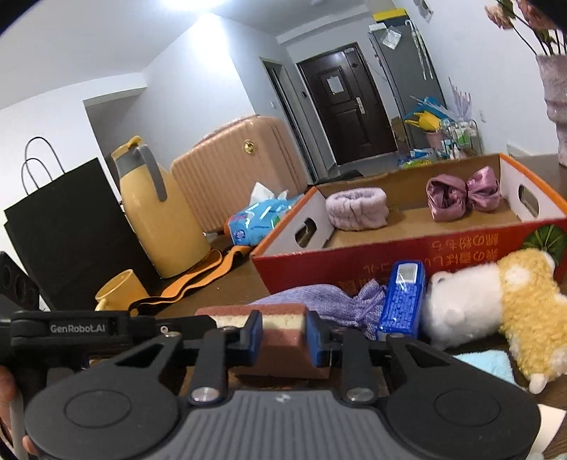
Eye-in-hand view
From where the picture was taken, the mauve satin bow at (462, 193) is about 30.2 centimetres away.
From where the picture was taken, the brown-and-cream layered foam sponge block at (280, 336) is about 15.8 centimetres away.
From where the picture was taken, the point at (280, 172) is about 54.9 centimetres away.
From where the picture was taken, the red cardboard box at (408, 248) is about 19.7 centimetres away.
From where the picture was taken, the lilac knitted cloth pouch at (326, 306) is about 20.3 centimetres away.
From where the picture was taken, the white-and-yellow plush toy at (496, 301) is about 13.4 centimetres away.
